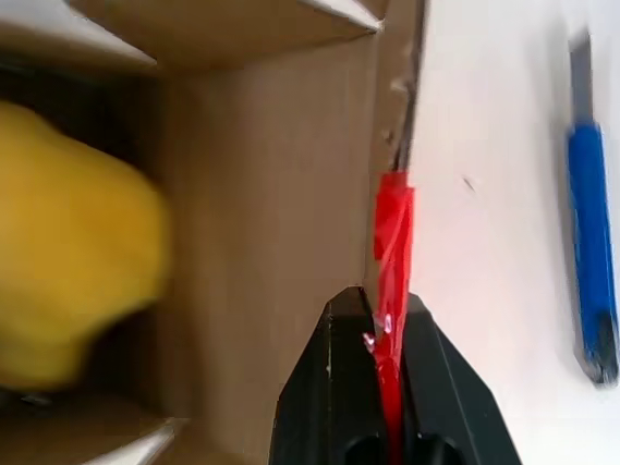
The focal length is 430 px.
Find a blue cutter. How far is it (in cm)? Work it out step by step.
Position in the image: (586, 166)
Endpoints: (577, 39), (605, 383)
Span in the image = √((605 - 577)² + (383 - 39)²) = 345 px
Actual span ≈ 15.0 cm
Distance from the camera = focal length · actual span / span in the image = 430 · 15.0 / 345 = 18.7 cm
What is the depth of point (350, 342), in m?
0.068
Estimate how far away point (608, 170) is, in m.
0.182
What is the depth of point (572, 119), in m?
0.181
